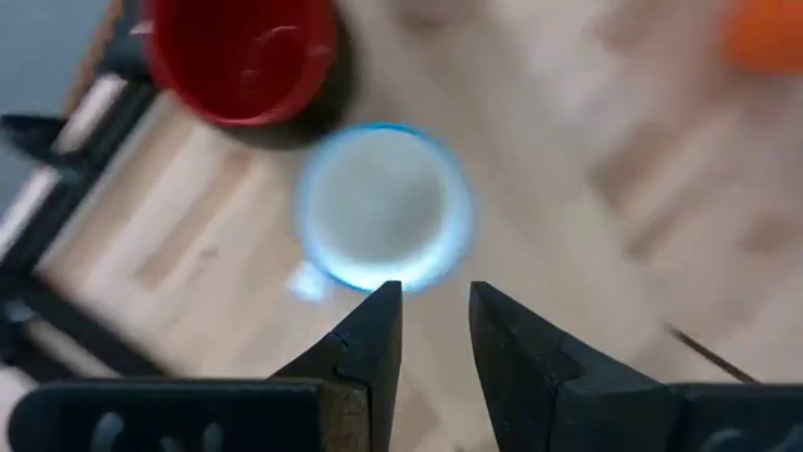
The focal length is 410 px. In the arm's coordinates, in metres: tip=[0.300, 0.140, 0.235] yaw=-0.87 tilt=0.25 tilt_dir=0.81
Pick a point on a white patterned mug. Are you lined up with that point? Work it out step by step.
White patterned mug: at (382, 206)
Spot straight below the gripper: (430, 250)
Offset right in the image ≈ -0.024 m
Offset up in the image ≈ 0.021 m
Image right, in the arm's axes = (cos(yaw), sin(yaw)) = (cos(-0.87), sin(-0.87)) = (0.645, -0.764)
Image up, in the arm's axes = (-sin(yaw), cos(yaw)) = (0.764, 0.645)
Move = offset right × image right + offset up × image up = -0.024 × (0.645, -0.764) + 0.021 × (0.764, 0.645) = (0.001, 0.032) m
Goal = tip + move = (0.300, 0.140) + (0.001, 0.032) = (0.301, 0.172) m
Distance to move = √(0.001² + 0.032²) = 0.032 m
Lined up (within 0.02 m)? 0.032 ≥ 0.02, so no
